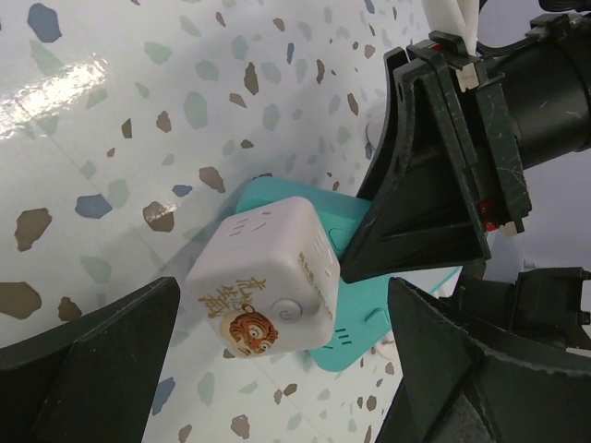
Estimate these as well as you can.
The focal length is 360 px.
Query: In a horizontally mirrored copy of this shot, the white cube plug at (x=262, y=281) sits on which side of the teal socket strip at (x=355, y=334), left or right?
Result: Right.
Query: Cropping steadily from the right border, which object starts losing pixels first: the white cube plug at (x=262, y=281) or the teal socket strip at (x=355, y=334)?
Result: The teal socket strip.
